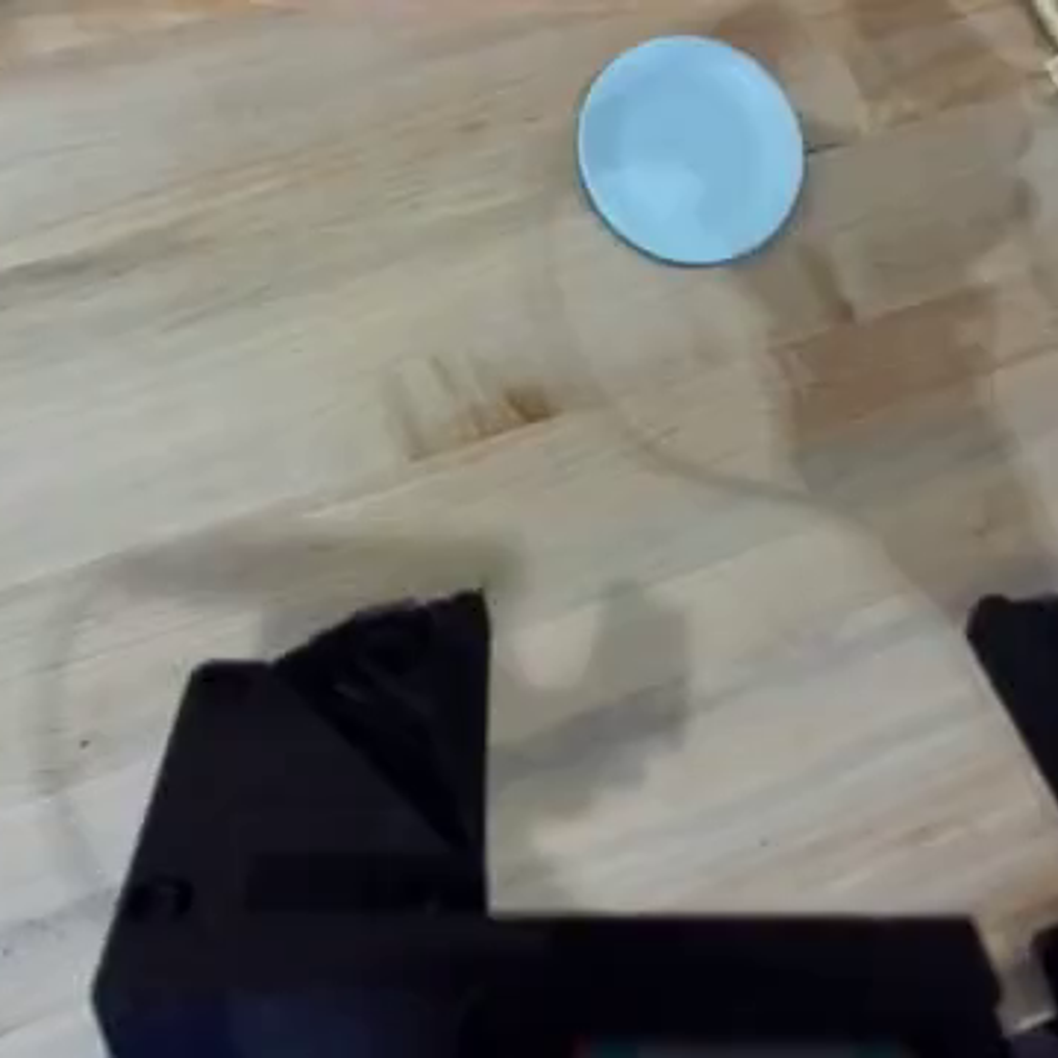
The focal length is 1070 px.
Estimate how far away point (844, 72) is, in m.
0.552
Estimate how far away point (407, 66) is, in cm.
51.7
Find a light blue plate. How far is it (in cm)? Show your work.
Location: (689, 133)
Endpoints: (577, 149), (803, 149)
Apparent size = 803 - 577 = 226 px
Real size ~ 11.5 cm
Distance from the camera = focal length * real size / apparent size = 1070 * 11.5 / 226 = 54.4 cm
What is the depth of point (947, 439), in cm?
54.5
